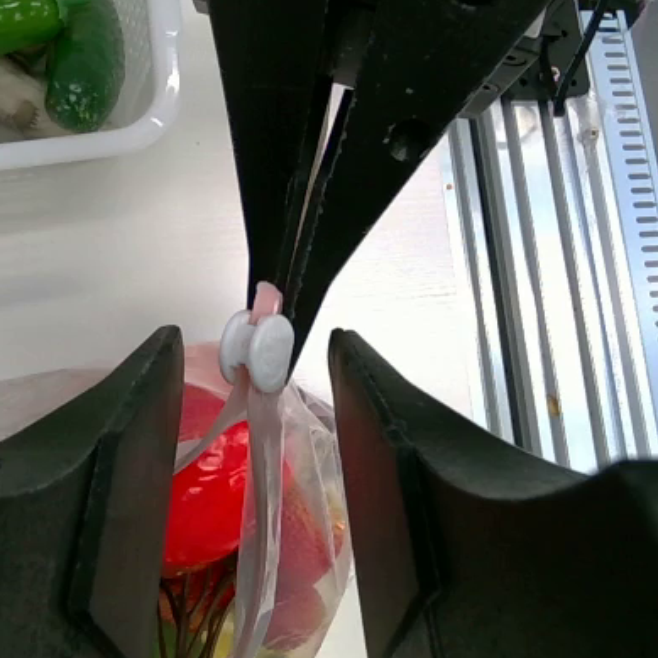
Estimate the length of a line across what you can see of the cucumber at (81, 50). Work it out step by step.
Actual span ≈ 4.0 cm
Edges: (52, 49), (124, 53)
Span in the image = sqrt((124 - 52)^2 + (53 - 49)^2) = 72 px
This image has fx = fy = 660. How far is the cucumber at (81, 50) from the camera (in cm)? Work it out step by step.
Depth = focal length * actual span / span in the image = 660 * 4.0 / 72 = 36.7 cm
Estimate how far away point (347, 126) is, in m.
0.114
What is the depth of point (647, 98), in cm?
50.5
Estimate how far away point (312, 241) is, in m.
0.133
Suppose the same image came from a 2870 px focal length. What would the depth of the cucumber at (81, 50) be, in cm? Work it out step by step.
Depth = focal length * actual span / span in the image = 2870 * 4.0 / 72 = 159.4 cm
